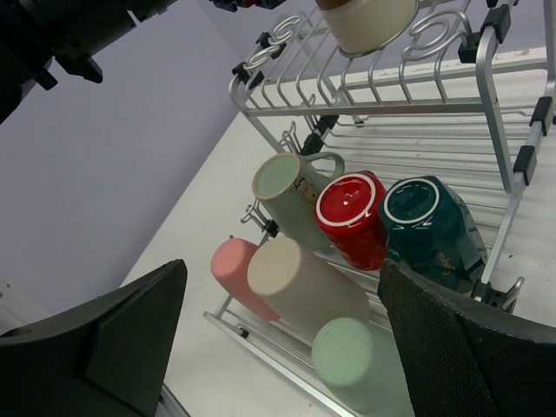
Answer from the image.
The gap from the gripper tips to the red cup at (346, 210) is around 21.8 cm.
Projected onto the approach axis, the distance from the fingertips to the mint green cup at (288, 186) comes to 19.6 cm.
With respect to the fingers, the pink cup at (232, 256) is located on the left.
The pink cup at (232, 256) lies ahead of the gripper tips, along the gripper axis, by 12.6 cm.
